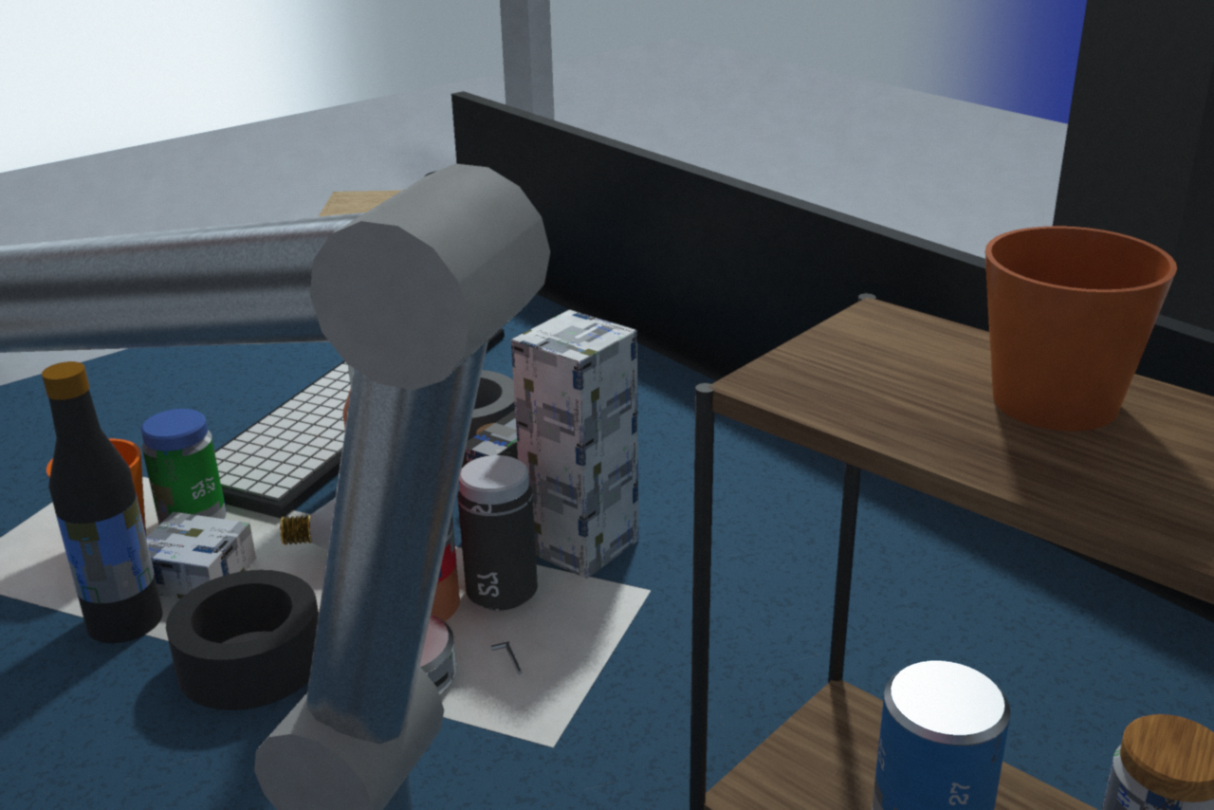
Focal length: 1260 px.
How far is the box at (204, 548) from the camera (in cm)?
103.8
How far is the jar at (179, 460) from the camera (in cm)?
111.7
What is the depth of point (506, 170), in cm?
164.5
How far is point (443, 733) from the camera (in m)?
0.915
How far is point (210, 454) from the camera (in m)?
1.128
